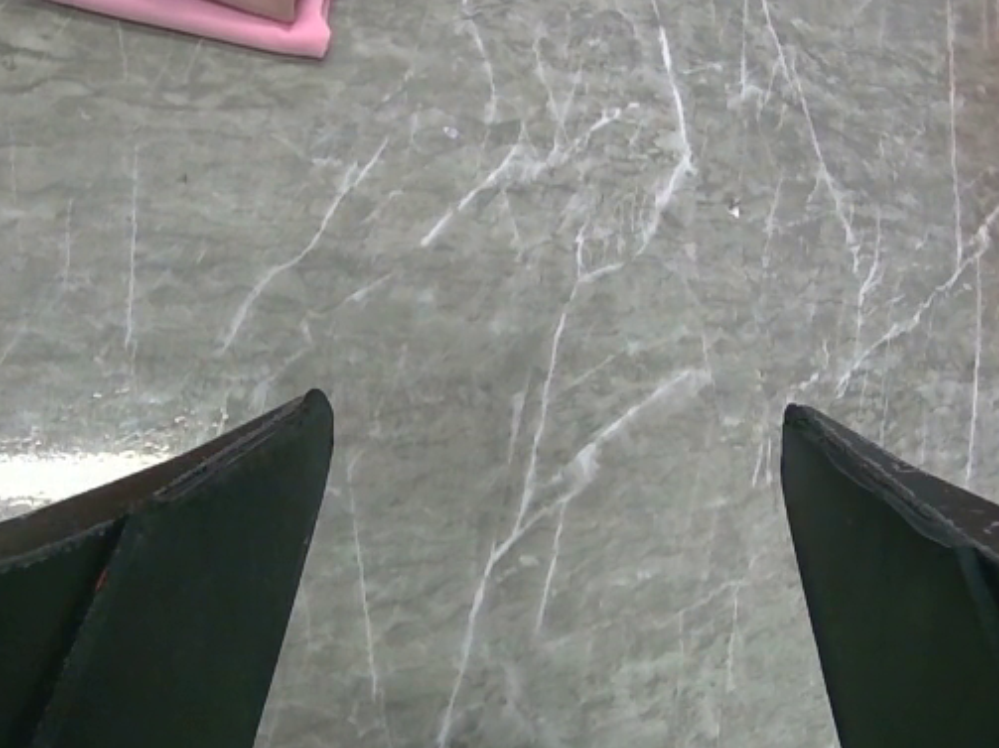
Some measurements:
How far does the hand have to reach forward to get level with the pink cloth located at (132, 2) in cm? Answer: 23.3 cm.
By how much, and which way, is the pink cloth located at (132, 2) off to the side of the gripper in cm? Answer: Left 19.2 cm.
